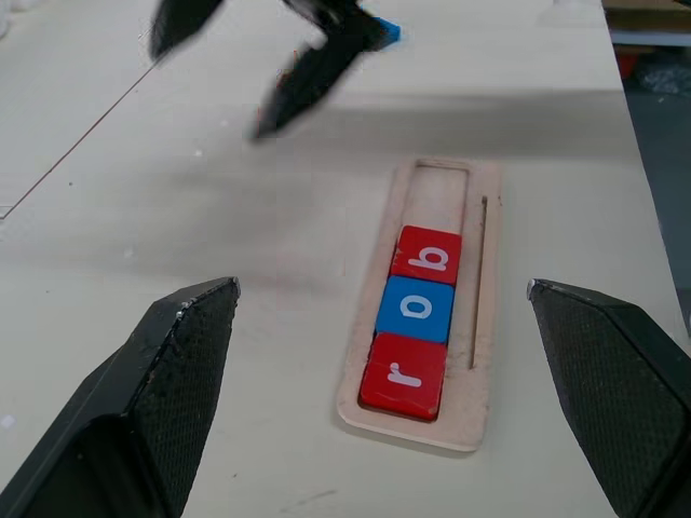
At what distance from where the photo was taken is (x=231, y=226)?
0.240 meters

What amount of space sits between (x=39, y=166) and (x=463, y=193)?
0.927 feet

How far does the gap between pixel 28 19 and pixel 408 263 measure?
19.68 inches

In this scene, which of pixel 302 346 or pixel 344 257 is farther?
pixel 344 257

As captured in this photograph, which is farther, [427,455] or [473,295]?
[473,295]

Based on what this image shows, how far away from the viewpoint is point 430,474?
0.517 ft

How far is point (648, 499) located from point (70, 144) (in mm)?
361

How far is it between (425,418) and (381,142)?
0.180 m

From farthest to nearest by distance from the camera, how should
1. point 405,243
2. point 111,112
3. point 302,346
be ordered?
point 111,112, point 405,243, point 302,346

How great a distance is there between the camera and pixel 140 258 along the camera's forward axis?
22.9cm

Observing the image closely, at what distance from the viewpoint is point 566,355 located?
0.087 metres

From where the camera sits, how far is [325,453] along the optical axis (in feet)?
0.533

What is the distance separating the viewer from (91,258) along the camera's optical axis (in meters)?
0.231

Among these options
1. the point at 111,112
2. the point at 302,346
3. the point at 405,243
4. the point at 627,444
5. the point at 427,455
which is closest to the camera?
the point at 627,444

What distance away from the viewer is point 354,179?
0.258 metres

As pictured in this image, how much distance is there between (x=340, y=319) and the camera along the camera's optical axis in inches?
7.84

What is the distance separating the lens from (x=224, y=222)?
24.2 centimetres

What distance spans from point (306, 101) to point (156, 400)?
0.182 m

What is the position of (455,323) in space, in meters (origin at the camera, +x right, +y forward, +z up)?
(0.050, 0.195, -0.028)

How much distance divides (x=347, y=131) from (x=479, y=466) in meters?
0.217

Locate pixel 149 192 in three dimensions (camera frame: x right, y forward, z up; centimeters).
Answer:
(-12.3, 26.2, 4.4)

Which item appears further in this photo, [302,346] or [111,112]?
[111,112]

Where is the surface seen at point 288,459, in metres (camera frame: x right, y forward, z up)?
(-0.022, 0.162, -0.076)
